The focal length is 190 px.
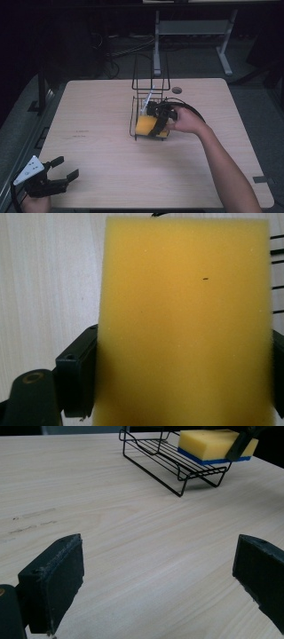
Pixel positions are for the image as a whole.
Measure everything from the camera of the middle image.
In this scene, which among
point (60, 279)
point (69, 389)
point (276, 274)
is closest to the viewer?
point (69, 389)

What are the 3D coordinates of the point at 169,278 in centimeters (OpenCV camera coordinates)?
(1.1, -1.6, 7.6)

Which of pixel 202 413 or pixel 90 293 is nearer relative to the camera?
pixel 202 413

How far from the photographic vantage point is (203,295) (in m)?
0.075

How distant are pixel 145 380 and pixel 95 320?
0.115 metres

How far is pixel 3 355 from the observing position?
192 millimetres

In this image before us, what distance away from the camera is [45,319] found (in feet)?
0.618

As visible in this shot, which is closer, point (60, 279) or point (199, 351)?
point (199, 351)

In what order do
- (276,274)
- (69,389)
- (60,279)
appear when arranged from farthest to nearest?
(60,279) → (276,274) → (69,389)

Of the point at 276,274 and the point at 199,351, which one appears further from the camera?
the point at 276,274

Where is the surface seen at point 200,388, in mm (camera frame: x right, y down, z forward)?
(23, 27, 74)

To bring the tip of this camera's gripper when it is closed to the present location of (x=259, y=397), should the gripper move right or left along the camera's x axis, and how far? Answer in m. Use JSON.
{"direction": "right", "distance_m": 0.029}

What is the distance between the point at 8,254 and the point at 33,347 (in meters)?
0.094

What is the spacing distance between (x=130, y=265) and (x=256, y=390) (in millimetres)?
71

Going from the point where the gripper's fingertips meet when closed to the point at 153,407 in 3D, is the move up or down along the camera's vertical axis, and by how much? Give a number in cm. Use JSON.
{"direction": "down", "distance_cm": 2.6}

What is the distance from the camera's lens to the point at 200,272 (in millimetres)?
74

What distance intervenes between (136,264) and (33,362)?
6.36 inches

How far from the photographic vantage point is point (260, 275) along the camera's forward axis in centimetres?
7.2

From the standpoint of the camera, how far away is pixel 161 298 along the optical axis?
0.076m

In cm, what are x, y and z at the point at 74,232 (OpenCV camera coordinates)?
(-6.3, -8.3, 18.8)

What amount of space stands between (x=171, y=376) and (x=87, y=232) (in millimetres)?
165

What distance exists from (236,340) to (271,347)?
0.62 inches

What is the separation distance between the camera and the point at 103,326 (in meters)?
0.079

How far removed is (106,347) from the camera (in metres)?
0.078

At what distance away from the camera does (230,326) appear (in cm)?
7.5

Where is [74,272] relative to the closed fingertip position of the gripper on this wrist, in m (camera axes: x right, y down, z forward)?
(-0.081, -0.053, 0.075)

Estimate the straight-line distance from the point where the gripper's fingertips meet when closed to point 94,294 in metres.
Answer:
0.100
